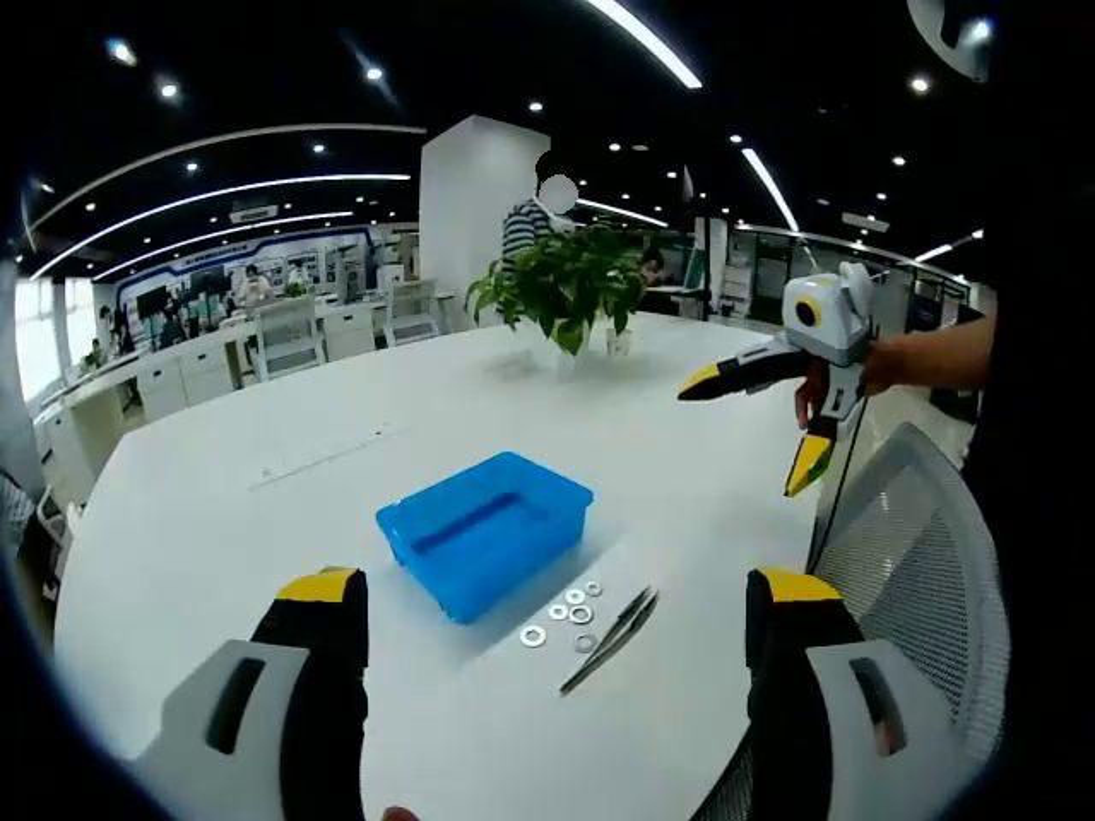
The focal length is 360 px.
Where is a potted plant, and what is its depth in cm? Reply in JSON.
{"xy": [575, 277], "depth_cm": 66.3}
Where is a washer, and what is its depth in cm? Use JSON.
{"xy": [534, 633], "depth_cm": 23.8}
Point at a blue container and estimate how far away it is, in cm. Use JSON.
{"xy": [473, 534], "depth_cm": 33.8}
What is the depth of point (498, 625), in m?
0.24
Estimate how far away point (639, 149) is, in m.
3.52
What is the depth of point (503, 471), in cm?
39.0
